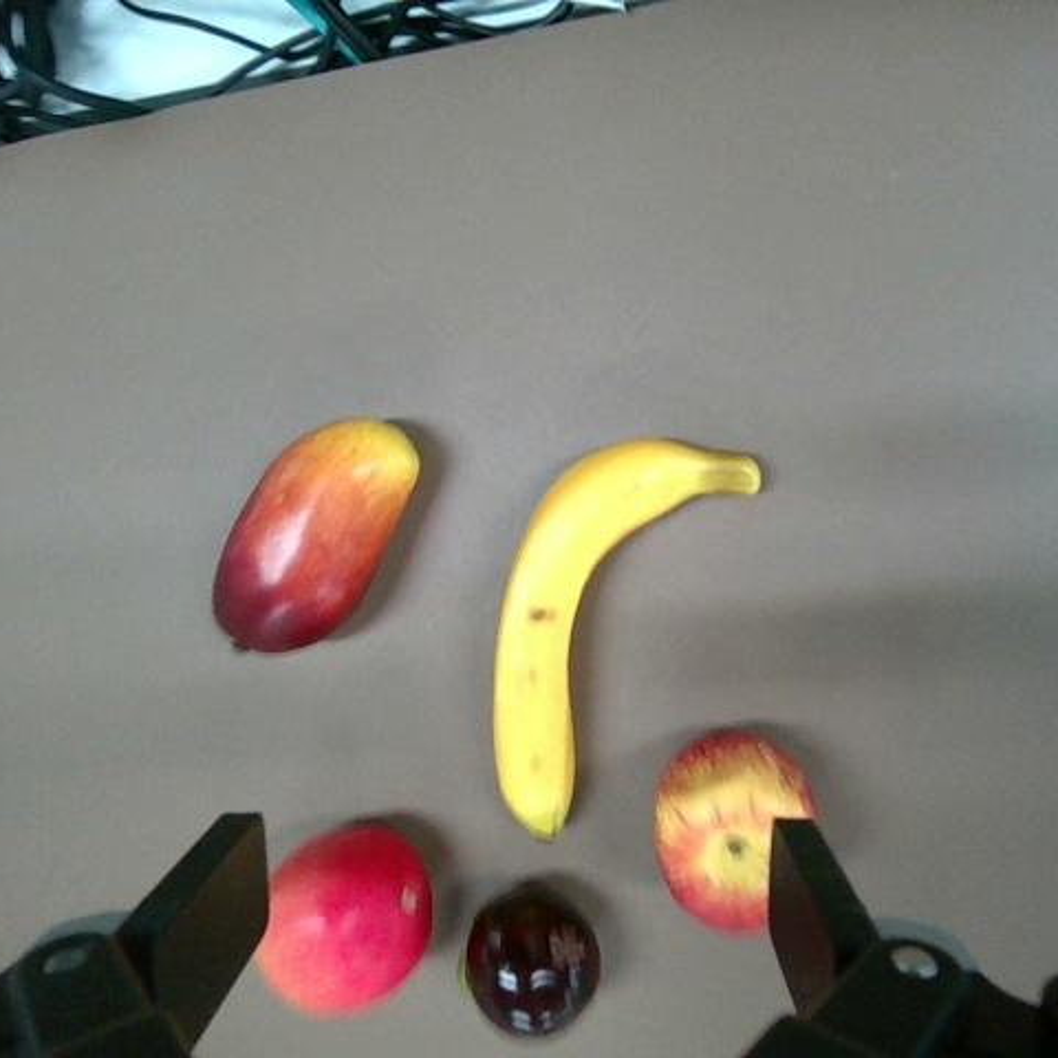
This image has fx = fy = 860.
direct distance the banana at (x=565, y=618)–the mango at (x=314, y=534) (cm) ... 11.1
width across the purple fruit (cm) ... 5.9
